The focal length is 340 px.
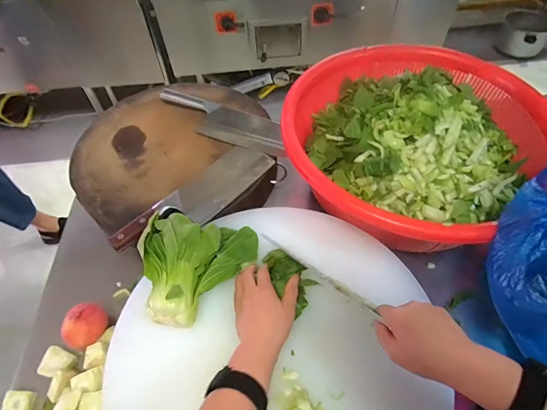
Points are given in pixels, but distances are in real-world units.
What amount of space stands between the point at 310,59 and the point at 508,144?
1.280m

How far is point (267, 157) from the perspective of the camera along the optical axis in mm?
671

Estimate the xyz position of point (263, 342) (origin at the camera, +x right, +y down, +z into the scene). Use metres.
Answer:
(-0.012, 0.163, 0.403)

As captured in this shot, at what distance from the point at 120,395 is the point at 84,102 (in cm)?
195.4

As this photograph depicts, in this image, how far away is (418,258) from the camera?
2.001 ft

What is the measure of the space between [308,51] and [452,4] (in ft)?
2.236

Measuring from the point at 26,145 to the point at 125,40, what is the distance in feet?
2.820

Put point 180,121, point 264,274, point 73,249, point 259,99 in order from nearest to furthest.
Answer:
point 264,274, point 73,249, point 180,121, point 259,99

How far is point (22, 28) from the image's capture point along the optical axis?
1.739 meters

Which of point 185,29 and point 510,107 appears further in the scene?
point 185,29

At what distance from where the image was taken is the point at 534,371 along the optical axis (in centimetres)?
32.2

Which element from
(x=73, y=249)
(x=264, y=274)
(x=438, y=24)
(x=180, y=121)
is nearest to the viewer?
(x=264, y=274)

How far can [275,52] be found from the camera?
169.3cm

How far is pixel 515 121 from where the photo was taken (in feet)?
2.154

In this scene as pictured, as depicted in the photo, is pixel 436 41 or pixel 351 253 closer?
pixel 351 253

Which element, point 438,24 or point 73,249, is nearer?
point 73,249

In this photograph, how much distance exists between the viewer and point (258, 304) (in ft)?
1.469

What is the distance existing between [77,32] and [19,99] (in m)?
0.491

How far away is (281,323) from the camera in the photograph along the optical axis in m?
0.427

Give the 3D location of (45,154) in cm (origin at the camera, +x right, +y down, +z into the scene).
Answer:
(-139.9, -31.3, 210.2)

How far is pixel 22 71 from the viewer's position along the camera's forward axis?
185.2 centimetres

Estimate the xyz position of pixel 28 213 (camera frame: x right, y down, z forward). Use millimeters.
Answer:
(-1029, 34, 1438)

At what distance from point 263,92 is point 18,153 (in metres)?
1.498
